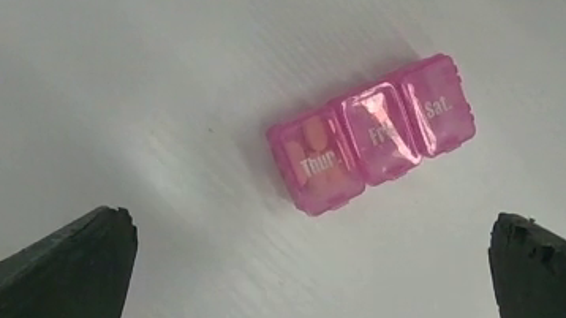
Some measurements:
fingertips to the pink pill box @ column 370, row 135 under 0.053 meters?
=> No
